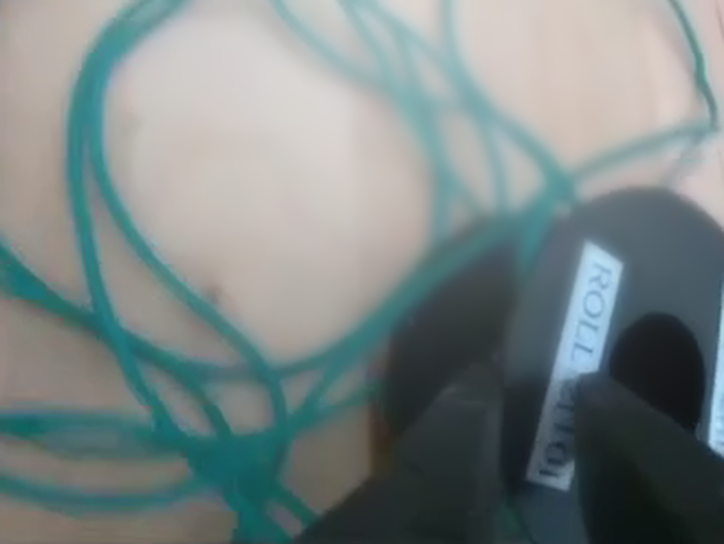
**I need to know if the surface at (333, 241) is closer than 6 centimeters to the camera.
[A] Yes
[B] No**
B

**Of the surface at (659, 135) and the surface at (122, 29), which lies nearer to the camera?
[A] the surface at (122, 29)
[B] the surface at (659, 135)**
A

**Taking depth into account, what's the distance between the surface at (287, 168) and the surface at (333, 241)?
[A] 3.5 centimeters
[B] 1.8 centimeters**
B

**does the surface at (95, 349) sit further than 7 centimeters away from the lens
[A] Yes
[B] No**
A

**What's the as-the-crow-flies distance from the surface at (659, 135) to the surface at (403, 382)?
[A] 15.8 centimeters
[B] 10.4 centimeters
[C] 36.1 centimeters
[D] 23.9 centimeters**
B

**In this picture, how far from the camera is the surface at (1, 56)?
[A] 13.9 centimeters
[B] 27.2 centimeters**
A

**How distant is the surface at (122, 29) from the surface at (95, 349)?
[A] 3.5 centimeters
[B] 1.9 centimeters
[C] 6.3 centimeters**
C

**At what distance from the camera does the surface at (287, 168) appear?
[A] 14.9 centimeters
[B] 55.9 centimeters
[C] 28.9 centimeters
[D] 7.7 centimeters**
A

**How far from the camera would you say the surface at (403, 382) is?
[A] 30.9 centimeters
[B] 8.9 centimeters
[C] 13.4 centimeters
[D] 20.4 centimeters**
C

